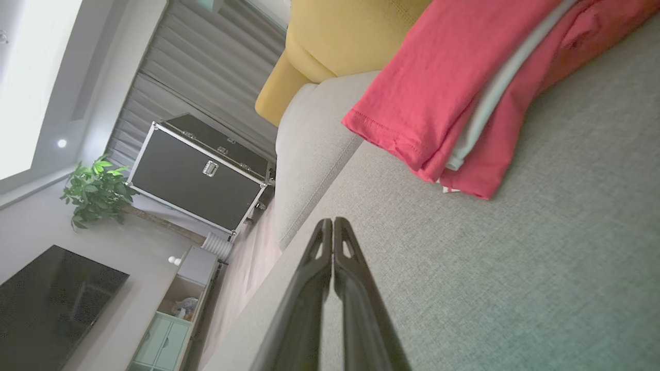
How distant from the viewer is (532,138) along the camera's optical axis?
0.522 feet

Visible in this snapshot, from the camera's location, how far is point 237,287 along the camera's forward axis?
2.18 metres

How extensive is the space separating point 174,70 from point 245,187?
1.84m

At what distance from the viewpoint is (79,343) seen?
1.79 m

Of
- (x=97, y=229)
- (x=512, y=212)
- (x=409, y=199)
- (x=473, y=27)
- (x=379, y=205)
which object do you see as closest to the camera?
(x=512, y=212)

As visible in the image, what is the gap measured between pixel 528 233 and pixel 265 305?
35.5 centimetres

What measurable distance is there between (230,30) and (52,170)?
108.78 inches

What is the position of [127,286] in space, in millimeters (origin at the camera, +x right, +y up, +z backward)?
(-2000, -799, -2449)

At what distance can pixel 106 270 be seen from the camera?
2344 mm

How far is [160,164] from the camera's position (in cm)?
242.1

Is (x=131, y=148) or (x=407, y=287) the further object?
(x=131, y=148)

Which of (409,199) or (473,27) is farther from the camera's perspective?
(409,199)

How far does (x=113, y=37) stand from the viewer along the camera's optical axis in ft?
8.99

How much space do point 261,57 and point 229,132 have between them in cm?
103.2

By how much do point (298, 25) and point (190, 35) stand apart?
2.75 metres

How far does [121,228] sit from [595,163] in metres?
3.87

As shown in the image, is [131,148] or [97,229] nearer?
[97,229]

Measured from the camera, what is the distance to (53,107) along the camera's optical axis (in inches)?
97.34

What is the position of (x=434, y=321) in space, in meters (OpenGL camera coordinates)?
(0.063, -0.070, -0.152)

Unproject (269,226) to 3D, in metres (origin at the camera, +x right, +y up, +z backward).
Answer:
(-0.551, -0.186, -2.303)

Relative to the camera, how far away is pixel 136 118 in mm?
3198

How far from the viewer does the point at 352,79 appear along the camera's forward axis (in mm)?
803

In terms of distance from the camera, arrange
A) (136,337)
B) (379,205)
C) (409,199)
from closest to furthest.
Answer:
(409,199), (379,205), (136,337)
